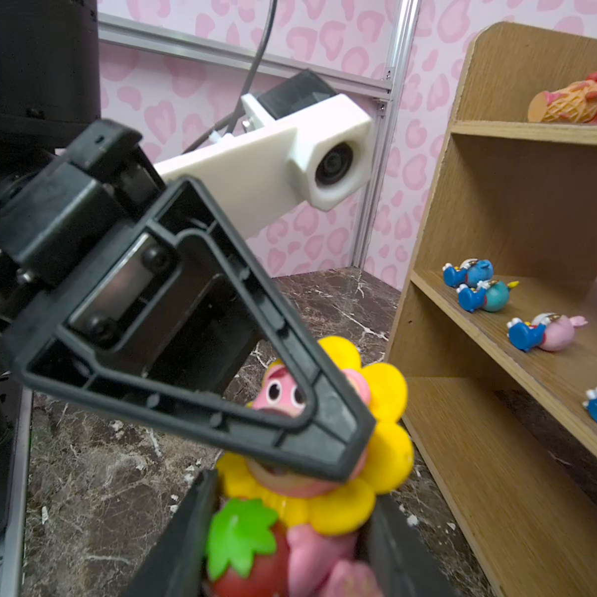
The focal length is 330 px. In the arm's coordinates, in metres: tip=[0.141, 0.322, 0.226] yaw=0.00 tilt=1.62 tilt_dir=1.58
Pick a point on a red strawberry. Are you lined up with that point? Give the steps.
Red strawberry: at (249, 563)
Where the gripper would land if lowered vertically: (287, 490)
Offset right in the picture ≈ -0.009 m
Offset up in the picture ≈ -0.027 m
Picture right, in the arm's axes = (cos(yaw), sin(yaw)) = (cos(0.00), sin(0.00)) = (1.000, 0.000)
Picture up, in the arm's axes = (-sin(yaw), cos(yaw)) = (0.000, 1.000)
Move = offset right × picture right + offset up × picture up = -0.009 × (1.000, 0.000) + (-0.027) × (0.000, 1.000) = (-0.009, -0.027) m
Goal = tip + move = (0.141, 0.322) + (-0.009, -0.027) = (0.132, 0.295) m
Distance to move = √((-0.009)² + (-0.027)²) = 0.028 m
Lined up (within 0.02 m)? 0.028 ≥ 0.02, so no
